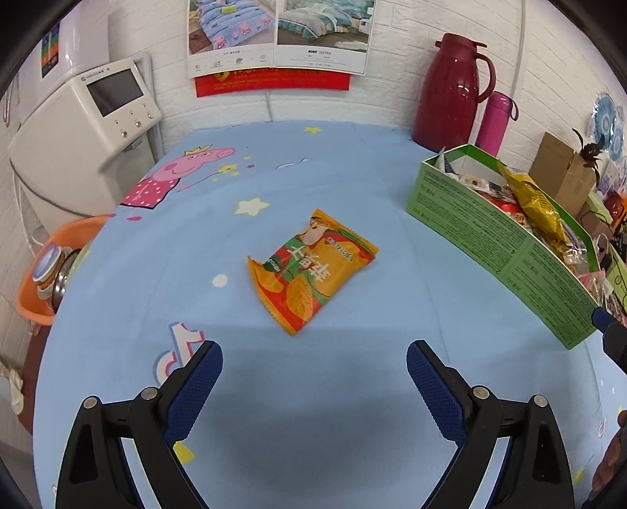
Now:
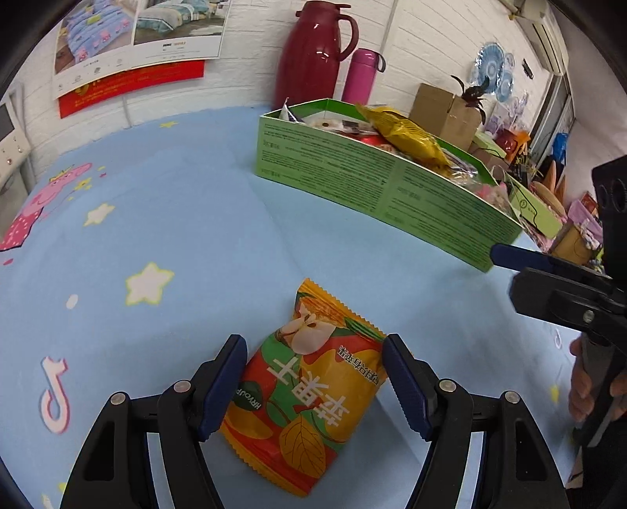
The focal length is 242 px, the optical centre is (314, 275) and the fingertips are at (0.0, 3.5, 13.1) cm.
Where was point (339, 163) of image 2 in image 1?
[482, 225]
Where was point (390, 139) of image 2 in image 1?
[525, 210]
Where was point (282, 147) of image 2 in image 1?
[437, 195]
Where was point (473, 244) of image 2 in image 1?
[566, 322]
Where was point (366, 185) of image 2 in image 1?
[499, 250]
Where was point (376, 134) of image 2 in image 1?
[514, 202]
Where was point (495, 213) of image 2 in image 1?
[590, 301]
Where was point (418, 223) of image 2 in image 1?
[530, 293]
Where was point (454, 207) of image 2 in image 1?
[561, 287]
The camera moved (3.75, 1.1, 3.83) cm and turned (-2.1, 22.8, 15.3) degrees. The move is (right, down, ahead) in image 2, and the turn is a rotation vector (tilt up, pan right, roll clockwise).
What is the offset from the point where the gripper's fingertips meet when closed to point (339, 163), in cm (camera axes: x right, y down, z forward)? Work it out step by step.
In image 1: (482, 225)
Lens distortion: too large to triangulate
Depth by eye ~ 19.4 cm
Right of the camera ~ 2.1 cm
Down from the camera ~ -9.8 cm
Offset = (right, down, depth) - fingertips = (2.1, -9.8, 19.4) - (0.0, 3.5, 13.1) = (2.1, -13.3, 6.3) cm
Between the fingers? no
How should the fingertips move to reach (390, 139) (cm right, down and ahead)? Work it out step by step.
In image 1: (525, 210)
Lens distortion: too large to triangulate
Depth by eye ~ 20.4 cm
Right of the camera ~ 7.5 cm
Down from the camera ~ -13.4 cm
Offset = (right, down, depth) - fingertips = (7.5, -13.4, 20.4) - (0.0, 3.5, 13.1) = (7.5, -16.9, 7.3) cm
Between the fingers? no
